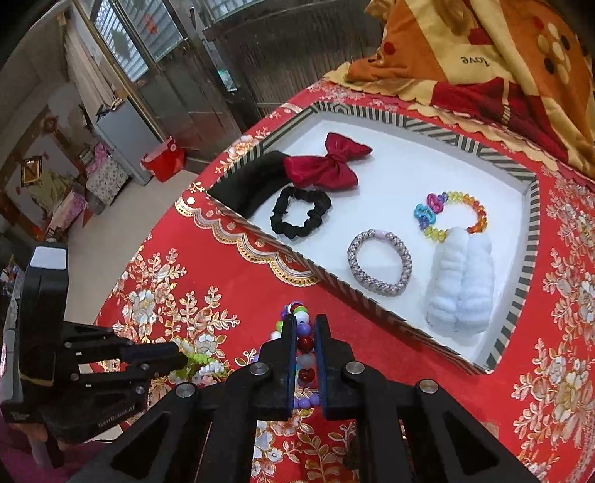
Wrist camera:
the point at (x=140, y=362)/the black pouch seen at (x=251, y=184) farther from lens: The black pouch seen at (x=251, y=184)
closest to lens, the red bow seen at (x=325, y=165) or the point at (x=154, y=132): The red bow seen at (x=325, y=165)
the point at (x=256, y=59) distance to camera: 79.2 cm
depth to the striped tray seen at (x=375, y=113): 27.8 cm
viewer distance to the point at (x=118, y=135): 180.1 cm
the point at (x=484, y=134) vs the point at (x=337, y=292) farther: The point at (x=484, y=134)
